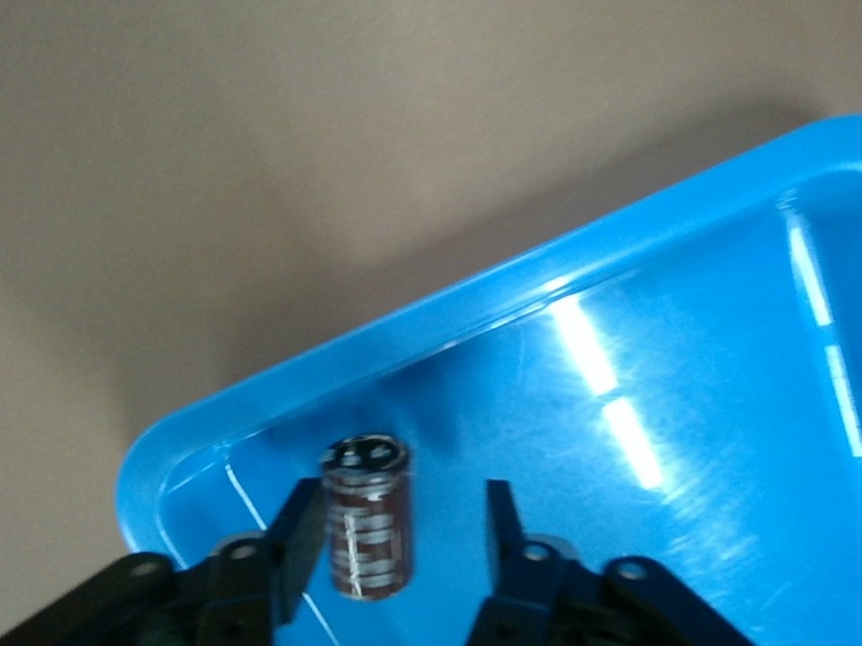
(1) Which way must the electrolytic capacitor move to reach the blue tray at column 566, row 268, left or right?
Solution: right
(2) Quick one: in the image, is the electrolytic capacitor down or up from the blue tray at column 566, row 268?
Solution: down
